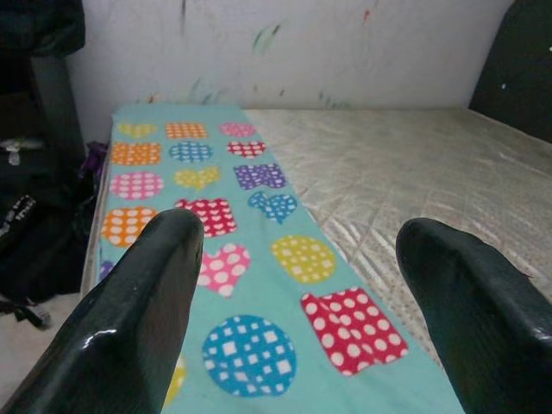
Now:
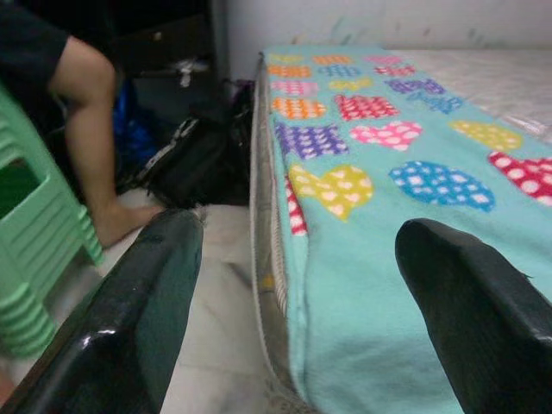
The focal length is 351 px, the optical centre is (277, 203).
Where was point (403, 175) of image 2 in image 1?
[219, 341]
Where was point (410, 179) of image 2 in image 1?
[225, 347]
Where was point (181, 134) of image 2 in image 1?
[16, 216]
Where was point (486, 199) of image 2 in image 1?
[289, 367]
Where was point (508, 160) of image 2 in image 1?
[314, 306]
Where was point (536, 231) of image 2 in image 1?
[319, 412]
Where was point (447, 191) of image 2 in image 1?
[256, 359]
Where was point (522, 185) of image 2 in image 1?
[322, 337]
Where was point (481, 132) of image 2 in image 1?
[305, 253]
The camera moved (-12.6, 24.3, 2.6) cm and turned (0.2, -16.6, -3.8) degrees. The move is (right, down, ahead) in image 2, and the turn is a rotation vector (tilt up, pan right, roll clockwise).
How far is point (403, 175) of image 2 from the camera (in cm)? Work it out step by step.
Match in image 1: (219, 341)
Lens distortion: small
Without the rotation = (219, 341) rotated by (-0.2, 16.6, 3.8) degrees = (312, 340)
Disparity in y = 340 - 175 = 165 px
Pixels from centre = 340 - 203 = 137 px
Depth = (focal length · move down - pixels from centre · move ahead) / disparity = (351 · 24.3 - 137 · 2.6) / 165 = (8529.3 - 356.2) / 165 = 8173.1 / 165 = 49.5 cm
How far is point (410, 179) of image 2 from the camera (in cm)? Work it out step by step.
Match in image 1: (225, 347)
Lens distortion: small
Without the rotation = (225, 347) rotated by (-0.2, 16.6, 3.8) degrees = (318, 347)
Disparity in y = 347 - 179 = 168 px
Pixels from centre = 347 - 203 = 144 px
Depth = (focal length · move down - pixels from centre · move ahead) / disparity = (351 · 24.3 - 144 · 2.6) / 168 = (8529.3 - 374.4) / 168 = 8154.9 / 168 = 48.5 cm
